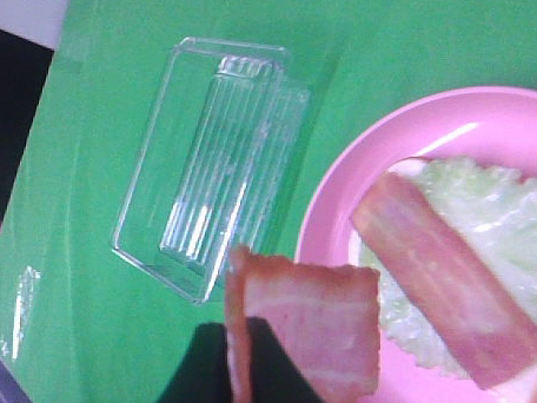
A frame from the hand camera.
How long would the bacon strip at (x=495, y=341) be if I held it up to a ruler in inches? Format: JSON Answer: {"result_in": 4.9}
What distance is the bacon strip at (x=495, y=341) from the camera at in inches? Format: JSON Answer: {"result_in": 11.4}
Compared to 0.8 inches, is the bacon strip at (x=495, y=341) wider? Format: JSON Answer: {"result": true}
